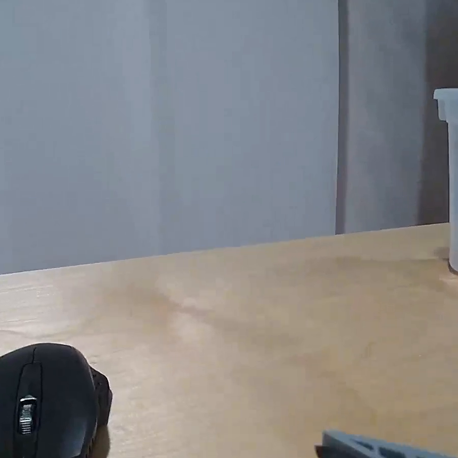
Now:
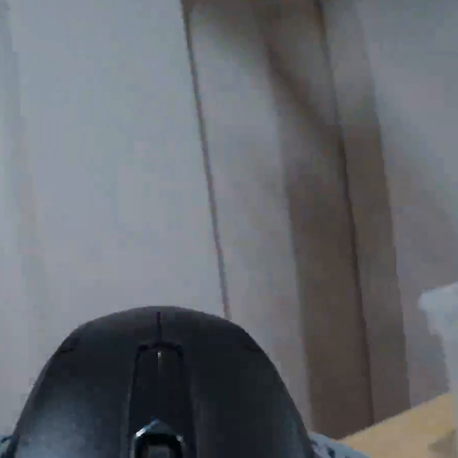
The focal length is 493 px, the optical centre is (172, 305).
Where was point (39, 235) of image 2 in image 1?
[170, 58]
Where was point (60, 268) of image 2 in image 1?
[186, 92]
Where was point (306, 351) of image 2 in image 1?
[419, 208]
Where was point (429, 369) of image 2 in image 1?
out of view
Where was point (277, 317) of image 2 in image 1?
[395, 169]
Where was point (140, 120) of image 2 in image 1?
out of view
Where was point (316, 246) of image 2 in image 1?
hidden
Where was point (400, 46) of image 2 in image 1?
out of view
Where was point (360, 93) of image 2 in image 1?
out of view
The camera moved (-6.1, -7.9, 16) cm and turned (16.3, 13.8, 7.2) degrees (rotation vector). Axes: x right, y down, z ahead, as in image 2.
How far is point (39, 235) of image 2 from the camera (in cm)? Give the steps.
Same point in image 1: (170, 58)
Lens distortion: too large to triangulate
Depth ≈ 118.6 cm
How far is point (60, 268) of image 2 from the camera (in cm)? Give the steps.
Same point in image 1: (186, 92)
Lens distortion: too large to triangulate
Depth ≈ 121.1 cm
